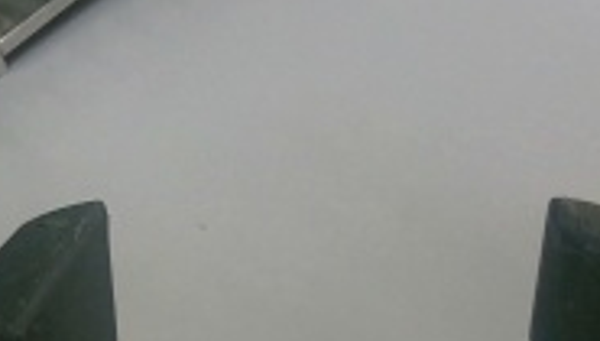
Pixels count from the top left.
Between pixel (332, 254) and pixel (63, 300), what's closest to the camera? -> Between pixel (332, 254) and pixel (63, 300), the one that comes first in depth is pixel (63, 300).
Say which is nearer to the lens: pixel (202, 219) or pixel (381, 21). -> In this photo, of pixel (202, 219) and pixel (381, 21), the one closer to the camera is pixel (202, 219).
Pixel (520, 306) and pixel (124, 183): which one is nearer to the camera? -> Between pixel (520, 306) and pixel (124, 183), the one that comes first in depth is pixel (520, 306).
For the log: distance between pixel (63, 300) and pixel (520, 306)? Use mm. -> The direct distance between pixel (63, 300) and pixel (520, 306) works out to 154 millimetres.
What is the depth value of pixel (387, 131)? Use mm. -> Pixel (387, 131) has a depth from the camera of 255 millimetres.
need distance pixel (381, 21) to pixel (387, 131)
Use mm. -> The vector from pixel (381, 21) to pixel (387, 131) has a length of 64 millimetres.
